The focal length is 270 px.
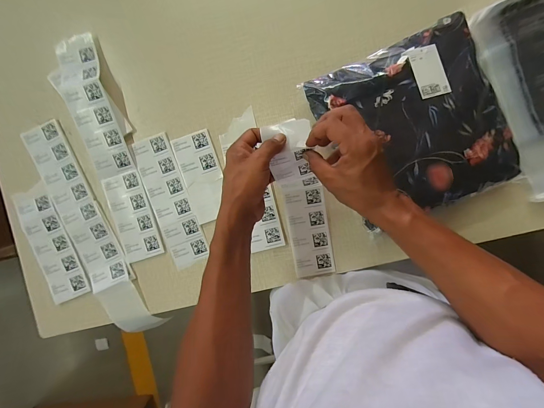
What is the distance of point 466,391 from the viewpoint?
18.6 centimetres

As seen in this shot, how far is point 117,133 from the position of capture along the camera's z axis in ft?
1.477

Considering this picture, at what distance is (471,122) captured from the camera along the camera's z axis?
391mm

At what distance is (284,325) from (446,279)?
22.6 centimetres

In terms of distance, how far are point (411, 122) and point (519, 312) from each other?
264 millimetres

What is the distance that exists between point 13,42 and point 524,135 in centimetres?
90.9

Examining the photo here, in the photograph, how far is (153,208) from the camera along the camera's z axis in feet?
1.535

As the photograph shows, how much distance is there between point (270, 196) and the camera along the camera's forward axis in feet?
1.509

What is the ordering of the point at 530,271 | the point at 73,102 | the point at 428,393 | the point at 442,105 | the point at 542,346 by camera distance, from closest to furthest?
the point at 428,393, the point at 542,346, the point at 442,105, the point at 73,102, the point at 530,271

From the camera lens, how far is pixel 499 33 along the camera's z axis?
0.441m

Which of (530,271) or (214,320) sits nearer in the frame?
(214,320)

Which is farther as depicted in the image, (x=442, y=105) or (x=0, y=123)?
(x=0, y=123)

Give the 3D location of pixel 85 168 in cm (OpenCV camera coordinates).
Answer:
(-32.1, -6.1, 46.7)

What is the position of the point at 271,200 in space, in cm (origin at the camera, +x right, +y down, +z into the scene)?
(-0.1, -0.6, 46.1)

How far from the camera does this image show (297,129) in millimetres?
361

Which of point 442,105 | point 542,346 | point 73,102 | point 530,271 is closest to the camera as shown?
point 542,346

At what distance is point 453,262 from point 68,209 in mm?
562

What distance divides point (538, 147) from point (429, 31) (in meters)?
0.264

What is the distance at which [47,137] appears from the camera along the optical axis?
1.504 ft

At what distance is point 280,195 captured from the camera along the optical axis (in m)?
0.463

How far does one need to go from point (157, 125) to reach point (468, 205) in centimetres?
56.4

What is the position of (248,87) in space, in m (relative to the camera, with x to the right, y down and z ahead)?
(-0.039, -0.197, 0.459)

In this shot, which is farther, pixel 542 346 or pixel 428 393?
pixel 542 346
